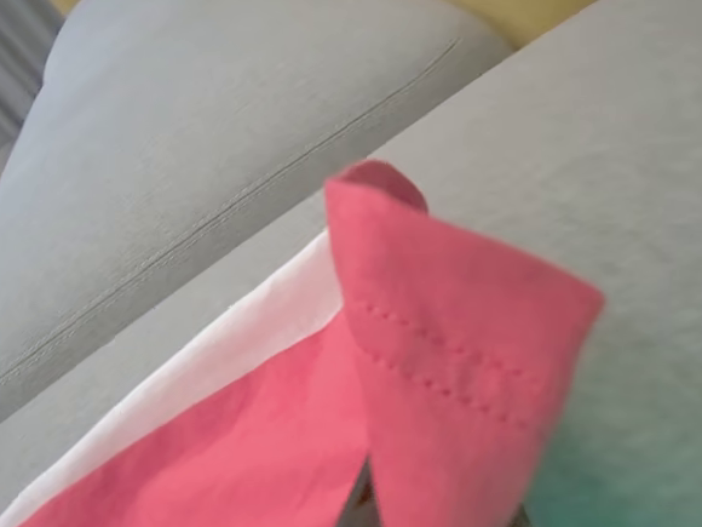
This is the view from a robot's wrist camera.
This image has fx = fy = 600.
**Question:** Please report the distance between the lens and the point at [685, 469]. Measure in centimeters. Tell me briefly.
**Answer:** 11.1 cm or so.

**Question:** Camera-to-point at [134, 273] range, in centimeters? Answer in a sentence.
**Answer:** That's 47.7 cm.

**Question:** Quick one: depth of the point at [75, 517], in centimeters? Tell me briefly.
**Answer:** Somewhere near 15.7 cm.

**Question:** Check if the point at [212, 391] is closer to camera than the point at [246, 207]. Reply YES or NO.
**Answer:** YES

**Question:** How far into the scene is the point at [258, 169], counting from the camera, in centimeters? Tell me briefly.
**Answer:** 48.6 cm from the camera.

**Question:** How far into the scene is the point at [177, 136], counting from the camera, in centimeters? Tell me briefly.
**Answer:** Approximately 53.8 cm.

